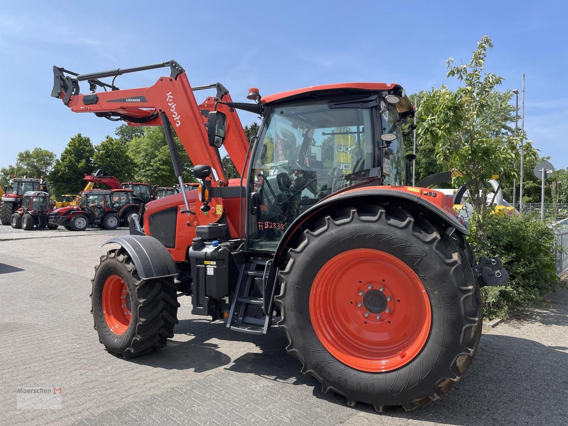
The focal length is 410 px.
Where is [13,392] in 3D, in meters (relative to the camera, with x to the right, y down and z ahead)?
(-2.27, 1.51, 3.42)

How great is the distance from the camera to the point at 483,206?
627 centimetres

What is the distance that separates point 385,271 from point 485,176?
362cm

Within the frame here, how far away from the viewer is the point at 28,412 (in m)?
3.09

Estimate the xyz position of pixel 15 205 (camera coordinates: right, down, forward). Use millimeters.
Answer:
(-15977, -436, 24297)

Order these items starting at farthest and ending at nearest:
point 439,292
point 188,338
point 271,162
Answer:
point 188,338, point 271,162, point 439,292

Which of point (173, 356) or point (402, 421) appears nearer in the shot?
point (402, 421)

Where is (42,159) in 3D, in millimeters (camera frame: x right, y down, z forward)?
(-35760, -7980, 60375)

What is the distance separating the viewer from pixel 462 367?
2.79 metres

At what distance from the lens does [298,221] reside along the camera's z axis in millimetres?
3398

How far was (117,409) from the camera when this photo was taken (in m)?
3.14

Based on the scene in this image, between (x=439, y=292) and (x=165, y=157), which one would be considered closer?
(x=439, y=292)

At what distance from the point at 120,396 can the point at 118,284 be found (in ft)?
4.67

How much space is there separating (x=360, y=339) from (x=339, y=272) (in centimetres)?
56

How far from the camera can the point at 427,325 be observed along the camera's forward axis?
2.93 metres

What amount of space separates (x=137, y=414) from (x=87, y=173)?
44729 mm

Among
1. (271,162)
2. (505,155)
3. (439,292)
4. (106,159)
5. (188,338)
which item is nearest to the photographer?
(439,292)

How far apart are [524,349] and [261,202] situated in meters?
3.27

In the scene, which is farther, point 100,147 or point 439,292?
point 100,147

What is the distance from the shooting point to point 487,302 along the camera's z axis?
554cm

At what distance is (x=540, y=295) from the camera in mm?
6273

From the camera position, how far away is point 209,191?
4.26 metres

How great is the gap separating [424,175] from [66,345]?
35415 mm
